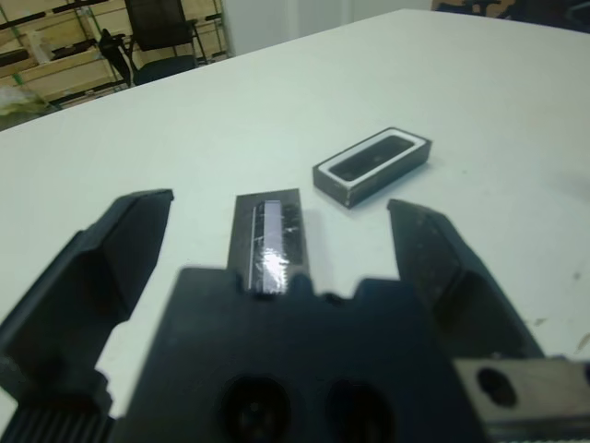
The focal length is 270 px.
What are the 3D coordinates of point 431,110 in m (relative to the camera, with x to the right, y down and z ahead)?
(0.188, -0.140, 0.338)

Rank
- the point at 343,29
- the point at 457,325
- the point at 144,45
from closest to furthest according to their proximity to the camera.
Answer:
the point at 457,325 → the point at 343,29 → the point at 144,45

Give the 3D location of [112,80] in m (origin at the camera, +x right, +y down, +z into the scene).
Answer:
(-1.455, -1.228, 2.332)

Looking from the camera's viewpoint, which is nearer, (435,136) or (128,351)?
(128,351)

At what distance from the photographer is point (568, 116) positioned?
29.0 centimetres

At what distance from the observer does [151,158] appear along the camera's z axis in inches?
13.84

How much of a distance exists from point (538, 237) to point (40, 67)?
304.1 centimetres

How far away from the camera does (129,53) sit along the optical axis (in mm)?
2131

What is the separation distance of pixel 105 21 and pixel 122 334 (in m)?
2.988

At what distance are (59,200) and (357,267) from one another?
1.092 feet

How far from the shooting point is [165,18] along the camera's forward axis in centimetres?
215.8

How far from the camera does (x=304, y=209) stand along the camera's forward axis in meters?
0.240

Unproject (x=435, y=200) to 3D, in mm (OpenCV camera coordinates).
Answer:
(128, -18, 226)

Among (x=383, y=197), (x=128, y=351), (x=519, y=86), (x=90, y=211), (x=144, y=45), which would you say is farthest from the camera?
(x=144, y=45)

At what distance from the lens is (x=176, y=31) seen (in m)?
2.206

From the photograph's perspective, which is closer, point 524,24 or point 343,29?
point 524,24

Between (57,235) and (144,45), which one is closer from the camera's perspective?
(57,235)

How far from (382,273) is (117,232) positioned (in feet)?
0.521

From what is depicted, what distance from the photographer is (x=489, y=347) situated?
2.44 inches

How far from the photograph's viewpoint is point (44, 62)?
84.75 inches

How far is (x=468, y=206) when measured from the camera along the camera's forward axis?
0.216 metres

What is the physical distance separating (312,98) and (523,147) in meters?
0.274

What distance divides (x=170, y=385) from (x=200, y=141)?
0.364 m
